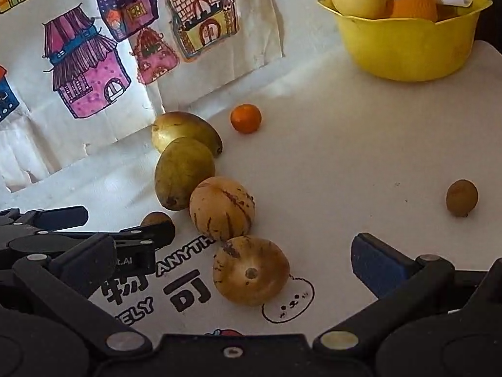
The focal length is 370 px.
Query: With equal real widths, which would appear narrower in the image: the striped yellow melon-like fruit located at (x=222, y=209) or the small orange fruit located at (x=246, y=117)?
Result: The small orange fruit.
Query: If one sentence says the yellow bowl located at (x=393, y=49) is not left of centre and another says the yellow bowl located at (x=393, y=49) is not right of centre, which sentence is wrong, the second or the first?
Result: The second.
